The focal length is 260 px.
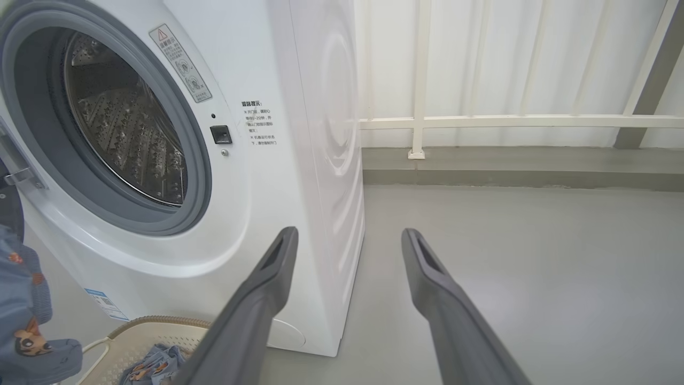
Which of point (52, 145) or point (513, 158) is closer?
point (52, 145)

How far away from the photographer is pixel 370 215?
897 millimetres

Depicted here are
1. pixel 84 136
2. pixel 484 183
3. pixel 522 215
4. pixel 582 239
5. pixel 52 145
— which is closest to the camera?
pixel 52 145

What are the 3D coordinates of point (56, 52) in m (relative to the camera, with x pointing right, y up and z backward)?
(-0.382, 0.188, -0.322)

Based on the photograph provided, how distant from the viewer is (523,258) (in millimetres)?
673

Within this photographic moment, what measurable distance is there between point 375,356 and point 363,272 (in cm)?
21.5

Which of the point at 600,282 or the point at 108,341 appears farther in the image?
the point at 600,282

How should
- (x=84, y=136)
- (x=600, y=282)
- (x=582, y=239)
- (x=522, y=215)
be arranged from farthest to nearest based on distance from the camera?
(x=522, y=215) > (x=582, y=239) > (x=600, y=282) > (x=84, y=136)

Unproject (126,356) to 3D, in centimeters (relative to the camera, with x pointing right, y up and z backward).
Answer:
(-39.6, -30.3, -45.9)

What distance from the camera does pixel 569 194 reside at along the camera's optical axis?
884 millimetres

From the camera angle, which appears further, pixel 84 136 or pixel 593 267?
pixel 593 267

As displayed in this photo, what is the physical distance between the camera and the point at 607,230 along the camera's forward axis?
725 millimetres

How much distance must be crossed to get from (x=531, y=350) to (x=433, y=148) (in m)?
0.851

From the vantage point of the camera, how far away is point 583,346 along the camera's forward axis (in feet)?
1.530

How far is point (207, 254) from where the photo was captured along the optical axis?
42.2 centimetres

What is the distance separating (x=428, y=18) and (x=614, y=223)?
85.7 centimetres

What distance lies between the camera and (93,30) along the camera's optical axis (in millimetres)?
264

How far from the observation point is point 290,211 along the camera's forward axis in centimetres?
32.2

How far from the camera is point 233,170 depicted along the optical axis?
0.329 meters

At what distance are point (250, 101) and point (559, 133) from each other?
4.162ft

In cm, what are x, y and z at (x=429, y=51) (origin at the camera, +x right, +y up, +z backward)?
(31.5, 50.5, -92.6)

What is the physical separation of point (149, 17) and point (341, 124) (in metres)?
0.284

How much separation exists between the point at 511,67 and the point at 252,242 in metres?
1.050
